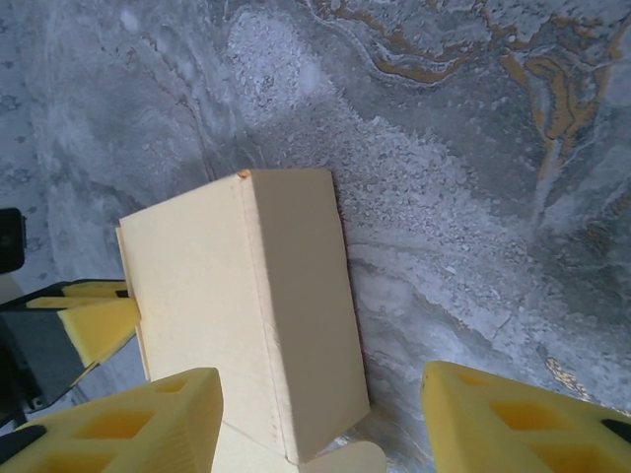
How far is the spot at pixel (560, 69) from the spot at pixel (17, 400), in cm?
30.2 cm
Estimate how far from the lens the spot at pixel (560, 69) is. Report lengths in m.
0.096 m
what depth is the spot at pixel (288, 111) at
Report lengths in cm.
17.0 cm
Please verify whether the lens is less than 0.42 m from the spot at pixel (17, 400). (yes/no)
Yes
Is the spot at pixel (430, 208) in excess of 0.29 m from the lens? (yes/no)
No
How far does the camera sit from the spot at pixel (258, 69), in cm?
18.1 cm
